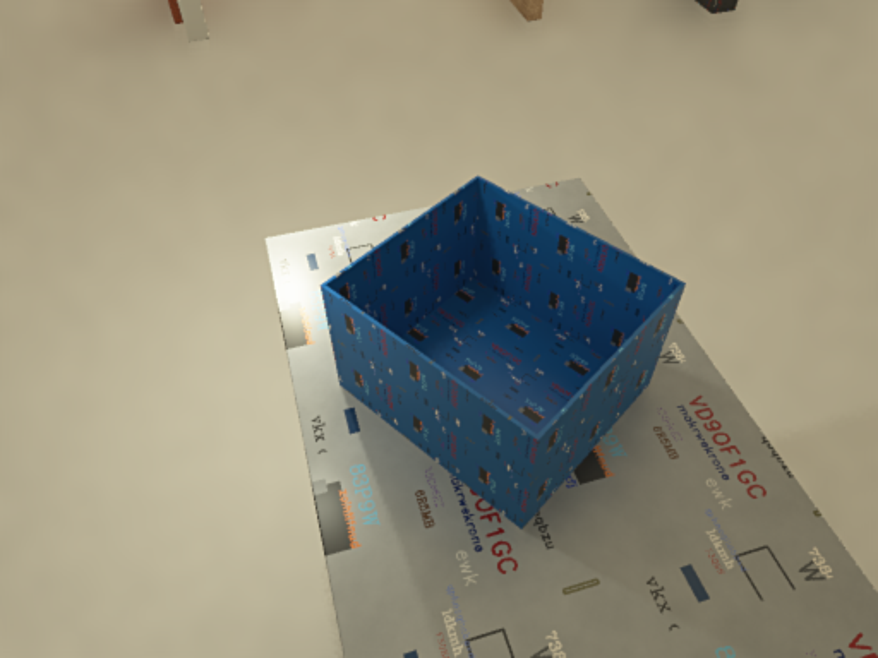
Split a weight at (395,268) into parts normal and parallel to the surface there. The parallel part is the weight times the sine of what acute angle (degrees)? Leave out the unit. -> 90
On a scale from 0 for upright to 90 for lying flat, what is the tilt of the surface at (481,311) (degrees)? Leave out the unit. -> 90
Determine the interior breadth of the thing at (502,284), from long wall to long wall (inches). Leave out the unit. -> 12.1
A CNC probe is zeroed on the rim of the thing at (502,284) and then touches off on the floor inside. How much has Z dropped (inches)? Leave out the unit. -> 8.3
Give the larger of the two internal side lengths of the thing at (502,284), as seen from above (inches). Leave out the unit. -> 13.4
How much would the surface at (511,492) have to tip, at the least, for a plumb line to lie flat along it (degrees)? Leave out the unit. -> 0
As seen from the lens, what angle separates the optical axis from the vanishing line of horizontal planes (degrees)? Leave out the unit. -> 49
